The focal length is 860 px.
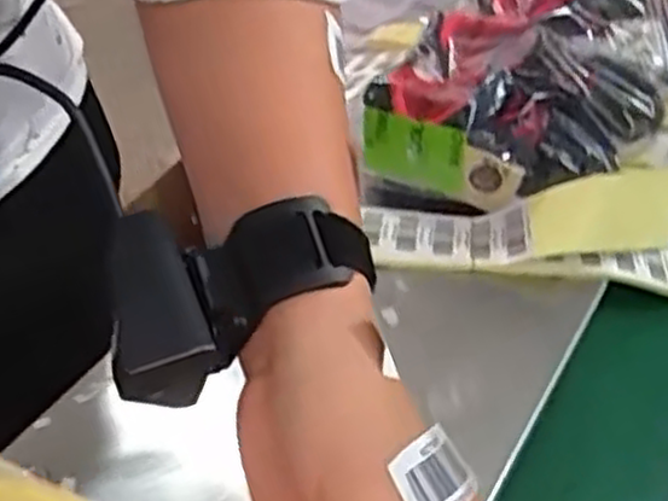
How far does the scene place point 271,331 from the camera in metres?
0.29

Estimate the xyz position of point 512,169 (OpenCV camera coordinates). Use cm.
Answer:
(12.1, -5.3, 58.1)

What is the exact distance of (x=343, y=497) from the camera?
0.24 meters

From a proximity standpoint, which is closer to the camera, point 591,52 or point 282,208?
point 282,208

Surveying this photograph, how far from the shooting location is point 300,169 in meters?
0.32

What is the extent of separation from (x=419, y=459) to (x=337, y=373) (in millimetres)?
38

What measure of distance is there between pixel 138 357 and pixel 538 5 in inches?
20.84

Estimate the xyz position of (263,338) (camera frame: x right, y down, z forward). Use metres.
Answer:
(-0.023, 0.031, 0.295)

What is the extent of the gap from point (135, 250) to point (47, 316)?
1.118 feet

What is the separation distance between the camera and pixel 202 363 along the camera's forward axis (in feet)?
0.95

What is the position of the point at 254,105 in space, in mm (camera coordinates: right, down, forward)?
(-29, -53, 332)

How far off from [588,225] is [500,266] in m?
0.11

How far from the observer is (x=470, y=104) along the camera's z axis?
23.28 inches

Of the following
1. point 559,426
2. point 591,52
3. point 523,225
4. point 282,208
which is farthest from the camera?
point 591,52

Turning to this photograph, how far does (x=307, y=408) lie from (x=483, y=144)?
1.171 feet

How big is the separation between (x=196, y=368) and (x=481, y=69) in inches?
15.25

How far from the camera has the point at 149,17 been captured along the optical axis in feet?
1.17

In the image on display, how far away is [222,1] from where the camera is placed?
339 millimetres

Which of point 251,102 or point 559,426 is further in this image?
point 559,426

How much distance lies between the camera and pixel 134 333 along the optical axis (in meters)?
0.29

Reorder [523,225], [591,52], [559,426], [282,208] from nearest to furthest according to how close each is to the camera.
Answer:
[282,208] → [559,426] → [523,225] → [591,52]

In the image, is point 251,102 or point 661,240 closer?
point 251,102

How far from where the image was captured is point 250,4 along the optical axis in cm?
33.9
